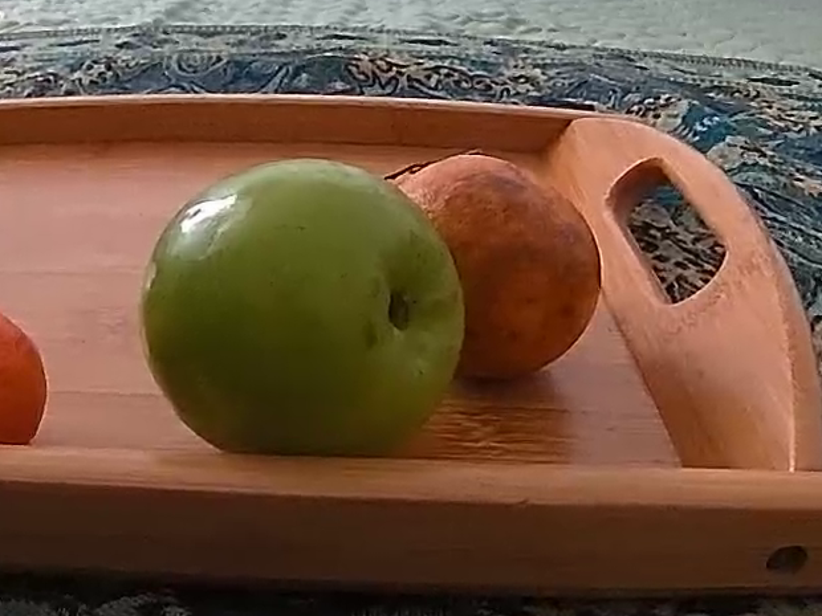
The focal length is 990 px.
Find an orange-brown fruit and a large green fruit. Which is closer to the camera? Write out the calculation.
Orange-brown fruit: at (523, 245), depth ≈ 19.8 cm
Large green fruit: at (302, 298), depth ≈ 16.2 cm
Comparison: 16.2 < 19.8
Answer: large green fruit
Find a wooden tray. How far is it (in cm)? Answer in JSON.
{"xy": [603, 508], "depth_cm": 15.7}
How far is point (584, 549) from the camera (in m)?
0.162
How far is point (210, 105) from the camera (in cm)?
36.9
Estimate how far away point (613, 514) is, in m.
0.158
